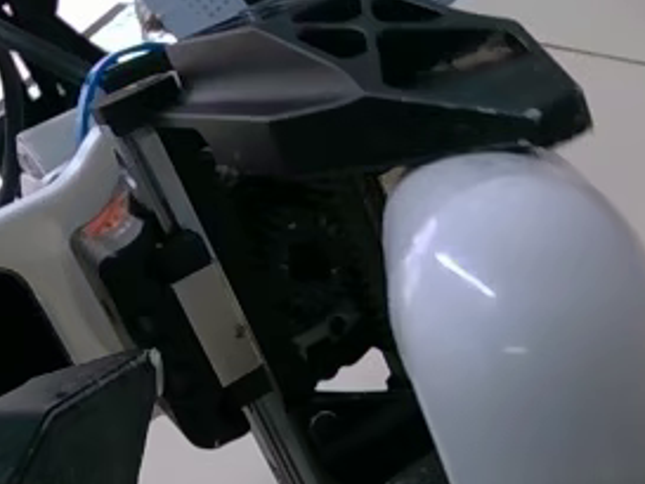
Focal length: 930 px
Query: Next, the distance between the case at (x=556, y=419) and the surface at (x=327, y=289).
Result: 9.5 cm.
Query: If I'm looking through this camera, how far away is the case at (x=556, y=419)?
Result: 7.5 cm.
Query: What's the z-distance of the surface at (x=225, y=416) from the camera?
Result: 17.7 cm.
